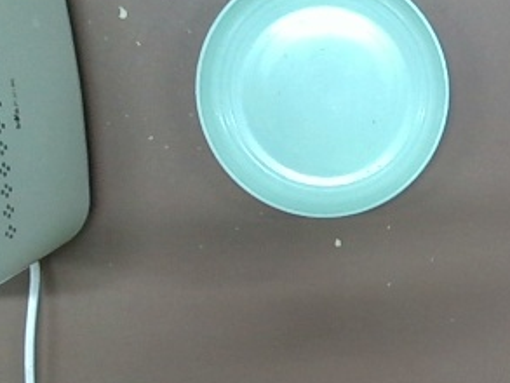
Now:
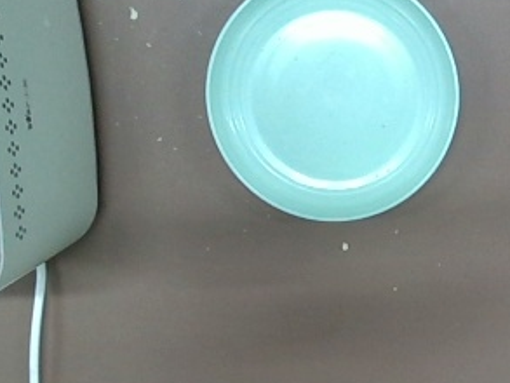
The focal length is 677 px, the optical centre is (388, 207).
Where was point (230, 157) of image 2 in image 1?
[221, 155]
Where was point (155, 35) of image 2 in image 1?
[145, 34]
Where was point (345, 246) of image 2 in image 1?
[338, 242]
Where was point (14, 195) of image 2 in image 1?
[3, 195]
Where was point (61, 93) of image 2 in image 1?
[51, 92]
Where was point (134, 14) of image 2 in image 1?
[123, 13]
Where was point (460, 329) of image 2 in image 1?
[454, 324]
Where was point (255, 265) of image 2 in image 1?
[248, 262]
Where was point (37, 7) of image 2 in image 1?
[24, 7]
